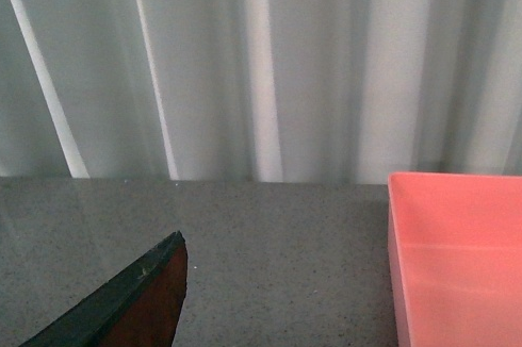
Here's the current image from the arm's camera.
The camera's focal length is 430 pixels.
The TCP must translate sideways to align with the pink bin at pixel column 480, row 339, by 152 millimeters to the right.
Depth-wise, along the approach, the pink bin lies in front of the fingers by 198 millimeters.
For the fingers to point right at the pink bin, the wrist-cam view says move down.
